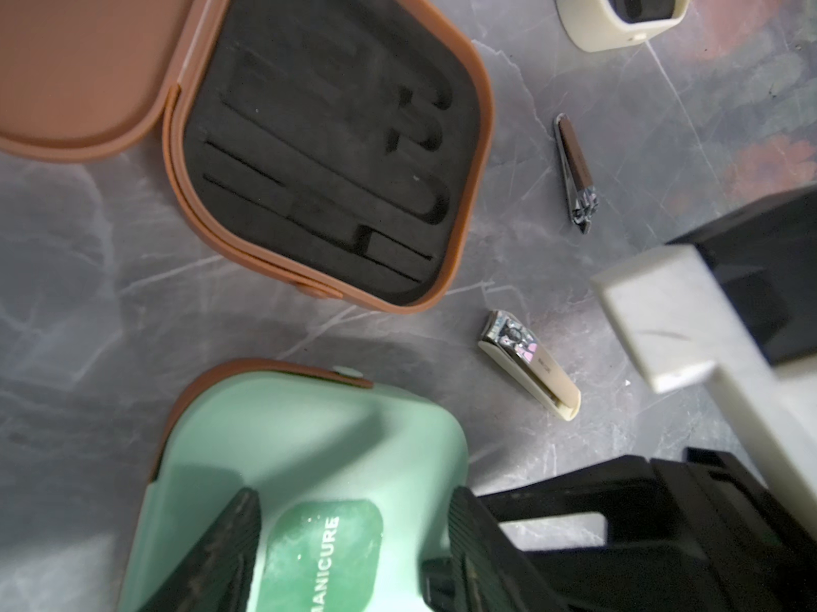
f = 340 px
(1) If the photo were rotated 90 degrees clockwise, which would be further left: the lid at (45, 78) or the cream-handled clipper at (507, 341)?
Solution: The cream-handled clipper.
(2) Hand placement for shoving the lid toward the gripper: left or right side of it, from the camera's view?
Solution: Left.
(3) Sweeping across the picture rightward, which of the cream-handled clipper or the lid gets touched first?
Solution: The lid.
(4) If a second camera were placed far out along the first camera's view direction, facing back at it, which object would it see as closer, the cream-handled clipper or the lid?
Solution: The cream-handled clipper.
